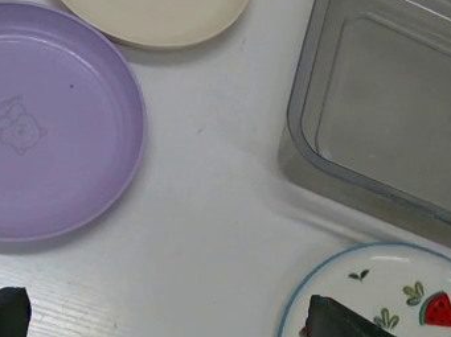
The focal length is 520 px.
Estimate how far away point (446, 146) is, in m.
0.51
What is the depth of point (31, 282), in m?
0.39
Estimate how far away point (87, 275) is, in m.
0.40
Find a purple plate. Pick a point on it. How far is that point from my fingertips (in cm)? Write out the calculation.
Where the fingertips would meet: pixel (164, 305), depth ≈ 14.9 cm
Purple plate: pixel (9, 119), depth ≈ 40.9 cm
Forward = object depth − fingertip depth = 40.9 − 14.9 = 26.0 cm
Right of the fingertips ≈ -13.2 cm
Down from the fingertips ≈ -11.7 cm
Total distance = √(forward² + right² + down²) = √(26.0² + (-13.2)² + (-11.7)²) = 31.4 cm
